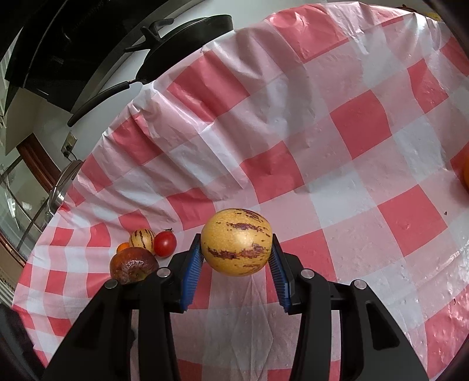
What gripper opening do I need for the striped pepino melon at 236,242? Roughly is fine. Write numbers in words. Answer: four centimetres
